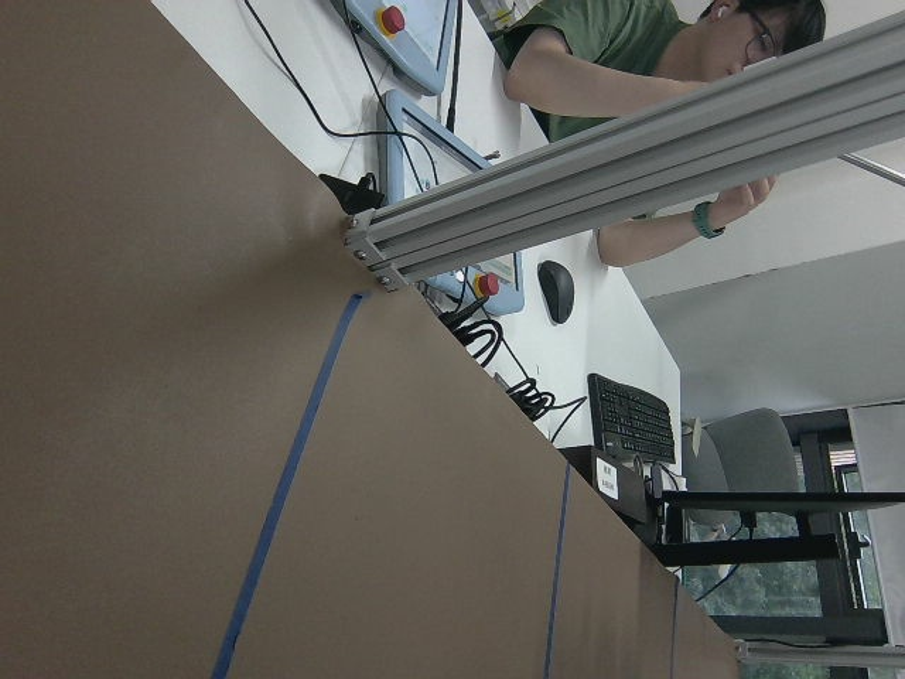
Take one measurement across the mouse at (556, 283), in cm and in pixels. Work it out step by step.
Physical size ≈ 10.3 cm
Edges: (551, 260), (565, 319)
Apparent size = √((565 - 551)² + (319 - 260)²) = 61 px
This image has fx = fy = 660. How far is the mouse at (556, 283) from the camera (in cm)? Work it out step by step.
Depth = focal length × physical size / apparent size = 660 × 10.3 / 61 = 111.4 cm
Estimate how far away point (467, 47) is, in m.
1.03
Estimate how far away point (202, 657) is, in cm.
36.2
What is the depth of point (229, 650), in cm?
37.6
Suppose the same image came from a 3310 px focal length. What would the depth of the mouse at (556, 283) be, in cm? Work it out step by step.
Depth = focal length × physical size / apparent size = 3310 × 10.3 / 61 = 558.9 cm
